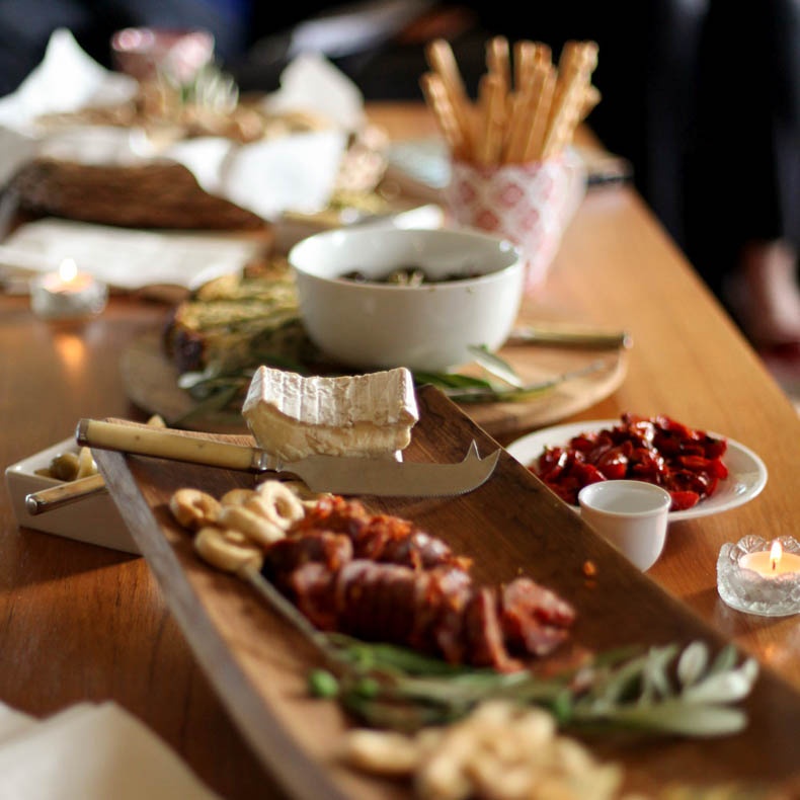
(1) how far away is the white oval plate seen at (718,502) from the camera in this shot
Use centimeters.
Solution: The depth is 89.7 centimeters.
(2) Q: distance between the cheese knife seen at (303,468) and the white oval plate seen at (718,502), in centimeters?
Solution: My estimate is 23.4 centimeters.
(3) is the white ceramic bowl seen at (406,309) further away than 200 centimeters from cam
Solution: No
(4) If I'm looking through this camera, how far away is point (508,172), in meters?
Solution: That's 1.295 meters.
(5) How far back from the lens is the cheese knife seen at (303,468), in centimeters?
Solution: The cheese knife seen at (303,468) sits about 87.3 centimeters away.
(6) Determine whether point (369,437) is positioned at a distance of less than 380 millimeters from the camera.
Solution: No
